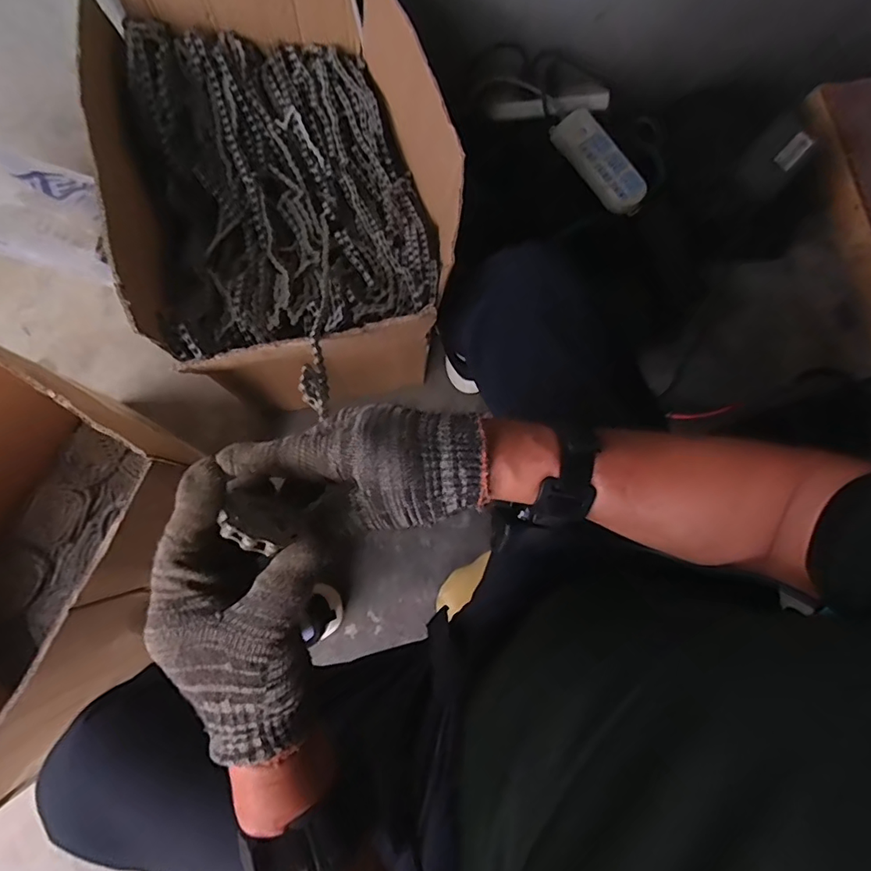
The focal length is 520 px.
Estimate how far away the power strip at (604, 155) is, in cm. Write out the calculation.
Opposite edges: (563, 118), (637, 209)
Physical span ≈ 19.6 cm
Span in the image = √((637 − 563)² + (209 − 118)²) = 117 px
Distance from the camera = focal length × physical span / span in the image = 520 × 19.6 / 117 = 87.1 cm
